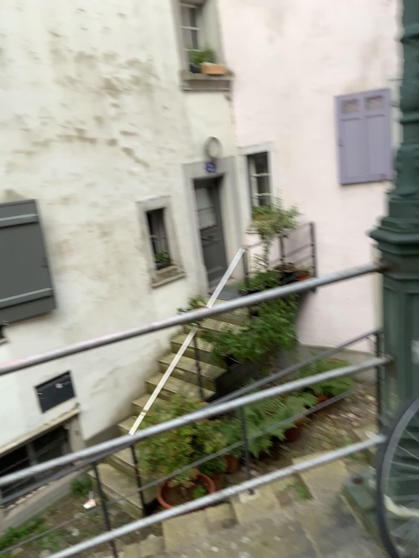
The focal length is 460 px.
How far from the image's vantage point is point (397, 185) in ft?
4.38

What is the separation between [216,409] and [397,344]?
0.63 m

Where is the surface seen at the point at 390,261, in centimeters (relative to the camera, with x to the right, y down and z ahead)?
(53, -5, 136)

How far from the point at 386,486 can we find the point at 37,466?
3.89 feet

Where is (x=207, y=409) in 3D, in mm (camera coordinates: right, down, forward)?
(-11, 466, 1626)

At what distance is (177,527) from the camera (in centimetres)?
335

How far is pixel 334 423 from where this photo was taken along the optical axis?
3.96m

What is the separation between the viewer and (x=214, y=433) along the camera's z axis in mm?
4496

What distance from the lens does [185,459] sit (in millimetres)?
4199

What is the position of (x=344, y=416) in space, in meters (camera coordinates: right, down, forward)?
(1.18, 1.22, 4.06)

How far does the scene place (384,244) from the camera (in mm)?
1354

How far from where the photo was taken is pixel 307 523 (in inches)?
66.5

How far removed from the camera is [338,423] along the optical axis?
392 cm

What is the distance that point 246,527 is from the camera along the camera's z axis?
1.73m

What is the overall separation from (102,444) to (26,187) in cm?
407
